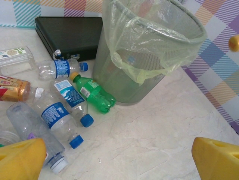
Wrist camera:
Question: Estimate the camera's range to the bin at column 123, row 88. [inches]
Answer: 16.5 inches

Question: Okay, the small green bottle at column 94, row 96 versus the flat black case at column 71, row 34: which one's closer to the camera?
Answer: The small green bottle

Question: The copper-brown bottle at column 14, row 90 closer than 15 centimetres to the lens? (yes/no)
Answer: No

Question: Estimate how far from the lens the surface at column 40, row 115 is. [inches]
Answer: 13.8 inches

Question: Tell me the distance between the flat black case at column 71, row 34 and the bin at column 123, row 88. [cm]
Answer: 29.1 centimetres

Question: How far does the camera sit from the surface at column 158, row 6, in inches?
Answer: 17.8 inches

